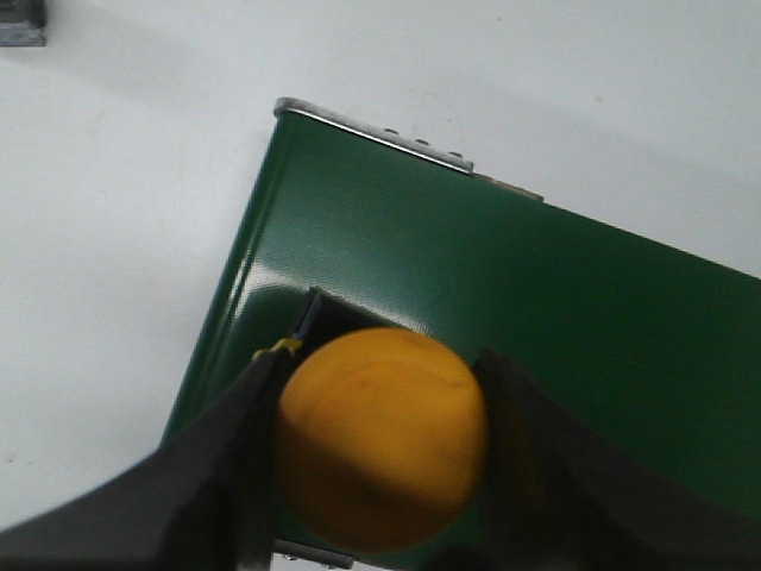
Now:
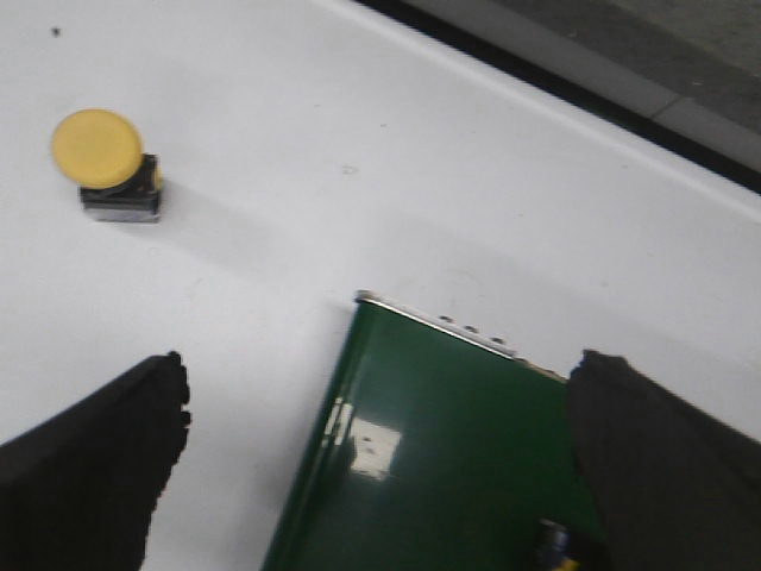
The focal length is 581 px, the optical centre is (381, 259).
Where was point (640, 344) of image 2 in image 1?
[638, 168]
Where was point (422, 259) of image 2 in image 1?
[375, 79]
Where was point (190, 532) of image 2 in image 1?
[122, 391]
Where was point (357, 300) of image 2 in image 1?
[278, 111]
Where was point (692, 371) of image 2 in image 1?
[700, 197]
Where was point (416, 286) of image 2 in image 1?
[369, 111]
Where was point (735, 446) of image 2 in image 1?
on the gripper
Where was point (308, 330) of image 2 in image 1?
[241, 167]
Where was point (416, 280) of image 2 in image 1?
[369, 104]
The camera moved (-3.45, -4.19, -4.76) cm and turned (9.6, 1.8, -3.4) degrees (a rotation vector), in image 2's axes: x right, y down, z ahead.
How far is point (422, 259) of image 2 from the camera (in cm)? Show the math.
Match in image 1: (375, 79)
Lens distortion: small
Without the rotation = (375, 79) rotated by (-9.6, -1.8, 3.4) degrees = (365, 181)
Parallax in y = 181 − 259 = -78 px
Pixels from centre = 181 − 259 = -78 px
Depth = (focal length × move down − pixels from centre × move ahead) ÷ parallax = (581 × (-4.19) − (-78) × (-4.76)) ÷ (-78) = (-2434.39 − 371.28) ÷ (-78) = -2805.67 ÷ (-78) = 36.0 cm
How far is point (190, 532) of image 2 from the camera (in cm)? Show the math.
Match in image 1: (122, 391)
Lens distortion: small
Without the rotation = (122, 391) rotated by (-9.6, -1.8, 3.4) degrees = (74, 484)
Parallax in x = 74 − 190 = -116 px
Pixels from centre = 74 − 381 = -307 px
Depth = (focal length × move right − pixels from centre × move ahead) ÷ parallax = (581 × (-3.45) − (-307) × (-4.76)) ÷ (-116) = (-2004.45 − 1461.32) ÷ (-116) = -3465.77 ÷ (-116) = 29.9 cm
